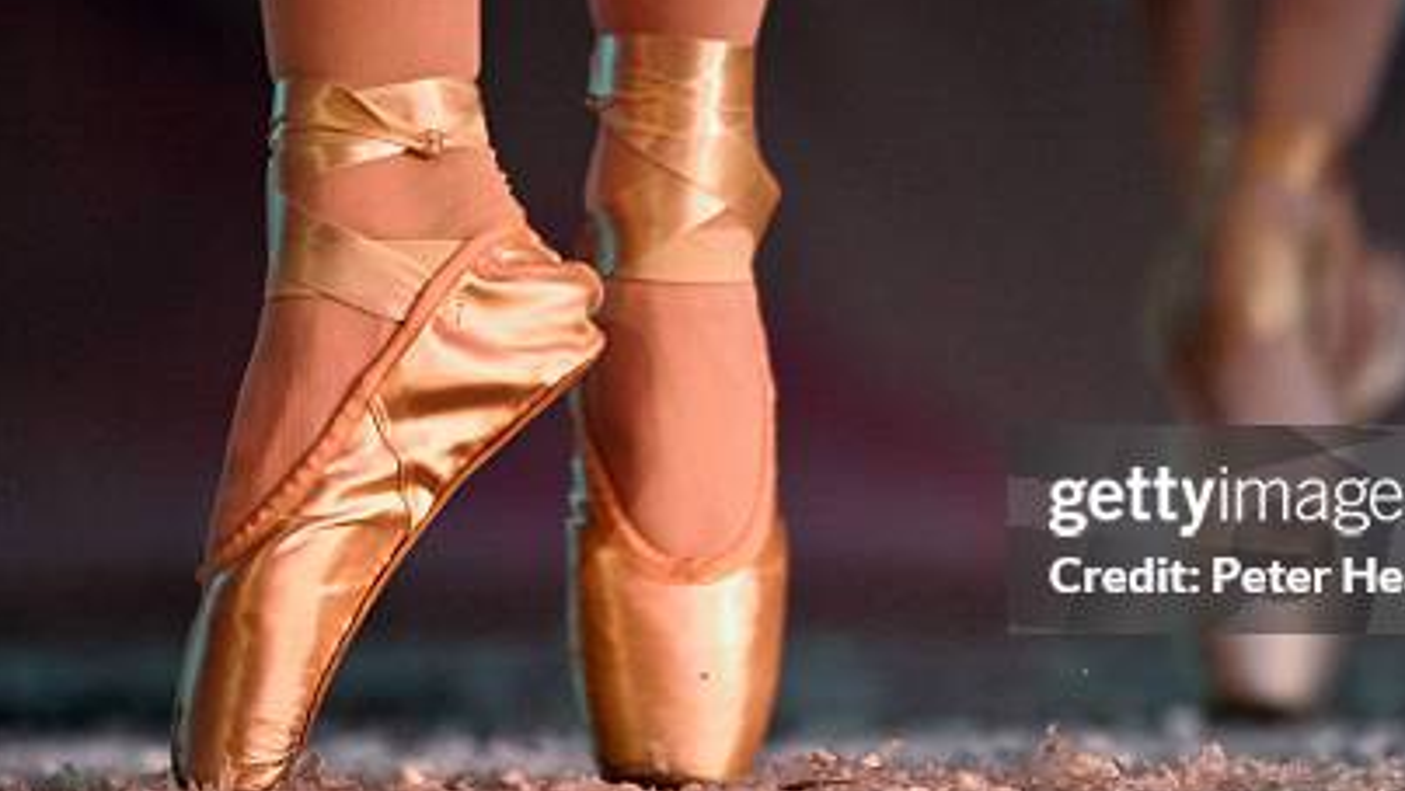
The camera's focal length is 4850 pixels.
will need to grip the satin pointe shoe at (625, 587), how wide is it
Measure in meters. Something like 0.068 meters.
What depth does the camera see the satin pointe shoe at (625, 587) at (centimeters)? Its depth is about 167.4 centimeters.
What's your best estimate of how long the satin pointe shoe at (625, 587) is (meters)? It's about 0.260 meters long.
